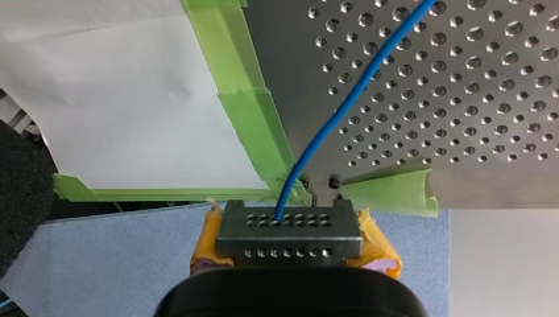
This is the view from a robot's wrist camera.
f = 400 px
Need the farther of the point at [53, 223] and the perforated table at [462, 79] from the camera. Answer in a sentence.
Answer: Between the point at [53, 223] and the perforated table at [462, 79], the one lying at greater depth is the point at [53, 223].
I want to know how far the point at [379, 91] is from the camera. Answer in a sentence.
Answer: In this image, the depth of the point at [379, 91] is roughly 283 millimeters.
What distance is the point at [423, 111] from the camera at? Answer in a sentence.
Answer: The estimated depth of the point at [423, 111] from the camera is 289 millimeters.
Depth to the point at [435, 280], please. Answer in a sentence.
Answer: In this image, the depth of the point at [435, 280] is roughly 493 millimeters.
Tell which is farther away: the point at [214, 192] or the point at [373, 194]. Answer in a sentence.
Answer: Between the point at [214, 192] and the point at [373, 194], the object deeper in the scene is the point at [214, 192].
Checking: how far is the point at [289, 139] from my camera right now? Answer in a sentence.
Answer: In camera coordinates, the point at [289, 139] has a depth of 342 millimeters.
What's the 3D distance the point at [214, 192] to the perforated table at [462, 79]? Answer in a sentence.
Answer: The point at [214, 192] and the perforated table at [462, 79] are 276 millimeters apart.
